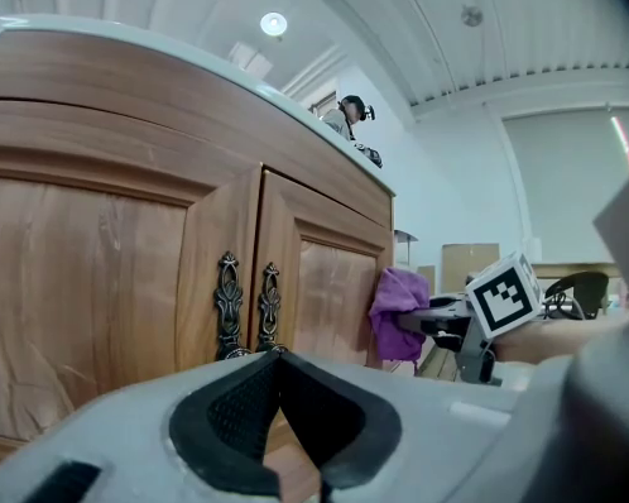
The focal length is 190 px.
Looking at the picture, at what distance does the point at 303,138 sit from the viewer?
0.190 metres

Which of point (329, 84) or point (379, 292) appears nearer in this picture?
point (379, 292)

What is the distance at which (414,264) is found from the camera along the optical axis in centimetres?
213.1

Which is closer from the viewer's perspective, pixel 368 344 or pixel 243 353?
pixel 243 353

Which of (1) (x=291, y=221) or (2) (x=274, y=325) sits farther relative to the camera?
(1) (x=291, y=221)

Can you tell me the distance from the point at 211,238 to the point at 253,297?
0.055 meters

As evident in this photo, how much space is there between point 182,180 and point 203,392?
4.77 inches

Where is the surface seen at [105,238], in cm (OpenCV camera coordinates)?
(-11.9, -0.9, 7.1)

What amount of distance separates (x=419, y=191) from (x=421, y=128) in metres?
0.932

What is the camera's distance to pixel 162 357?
9.0cm

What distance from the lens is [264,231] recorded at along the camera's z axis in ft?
0.491

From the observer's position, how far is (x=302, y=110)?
0.189 meters

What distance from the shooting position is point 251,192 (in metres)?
0.141

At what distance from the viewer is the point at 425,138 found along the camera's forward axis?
224.1cm

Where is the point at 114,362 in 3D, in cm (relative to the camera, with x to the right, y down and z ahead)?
(-11.9, 6.8, 6.7)

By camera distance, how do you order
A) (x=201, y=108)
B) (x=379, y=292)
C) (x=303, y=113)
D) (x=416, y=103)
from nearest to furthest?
1. (x=201, y=108)
2. (x=303, y=113)
3. (x=379, y=292)
4. (x=416, y=103)

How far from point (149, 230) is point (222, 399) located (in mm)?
105

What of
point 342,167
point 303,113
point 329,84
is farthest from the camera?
point 329,84

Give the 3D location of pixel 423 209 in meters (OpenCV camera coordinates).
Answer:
(1.338, -0.513, 2.221)

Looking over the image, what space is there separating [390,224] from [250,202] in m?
0.287

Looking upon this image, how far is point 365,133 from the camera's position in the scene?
2833 millimetres

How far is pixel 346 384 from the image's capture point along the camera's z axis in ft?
0.224

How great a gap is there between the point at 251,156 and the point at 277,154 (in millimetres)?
28
